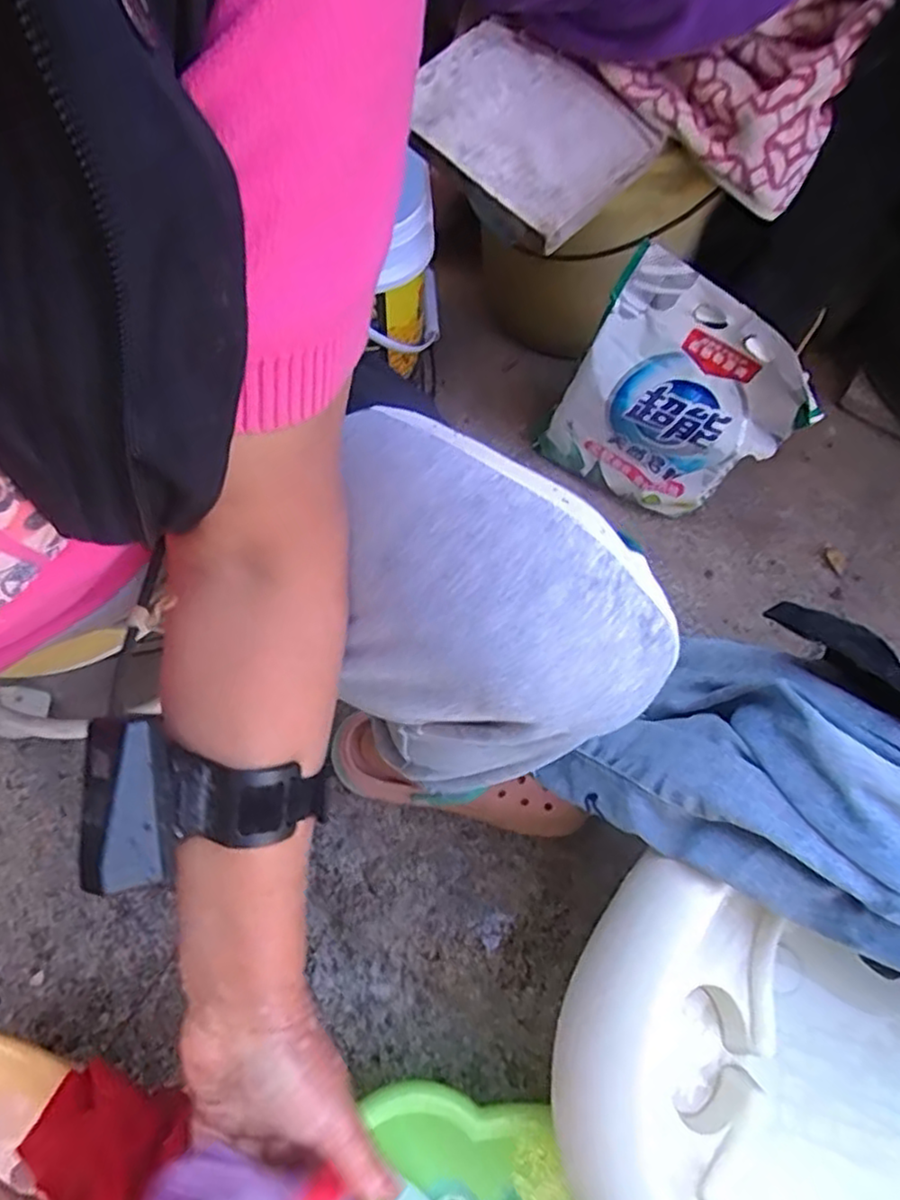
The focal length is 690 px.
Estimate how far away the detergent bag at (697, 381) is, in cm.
70.2
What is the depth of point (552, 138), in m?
0.57
